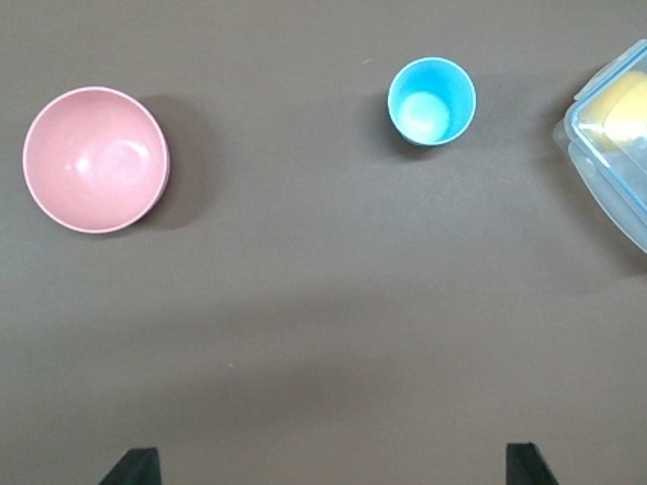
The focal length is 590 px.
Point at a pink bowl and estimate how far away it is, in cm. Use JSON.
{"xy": [96, 153], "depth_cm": 57.5}
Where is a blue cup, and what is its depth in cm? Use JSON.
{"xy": [434, 93], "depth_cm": 58.3}
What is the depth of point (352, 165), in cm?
59.3
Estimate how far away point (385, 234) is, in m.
0.594
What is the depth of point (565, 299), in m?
0.595
